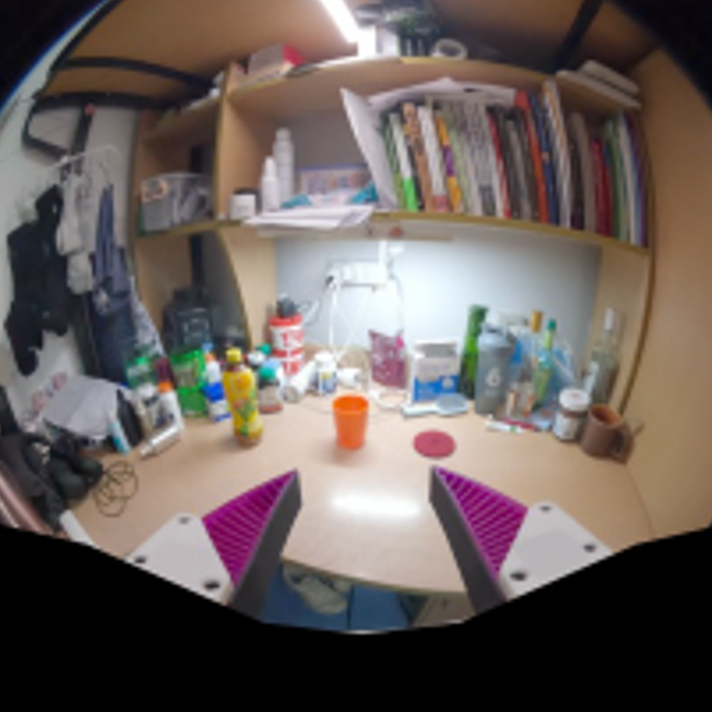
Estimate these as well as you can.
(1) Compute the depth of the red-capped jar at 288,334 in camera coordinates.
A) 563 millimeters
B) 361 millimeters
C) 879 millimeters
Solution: C
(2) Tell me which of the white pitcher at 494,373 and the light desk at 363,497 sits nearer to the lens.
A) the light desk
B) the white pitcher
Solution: A
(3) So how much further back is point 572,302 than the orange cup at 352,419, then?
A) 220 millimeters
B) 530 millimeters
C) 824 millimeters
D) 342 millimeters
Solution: A
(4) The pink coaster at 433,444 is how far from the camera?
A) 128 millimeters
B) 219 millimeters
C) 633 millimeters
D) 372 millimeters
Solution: C
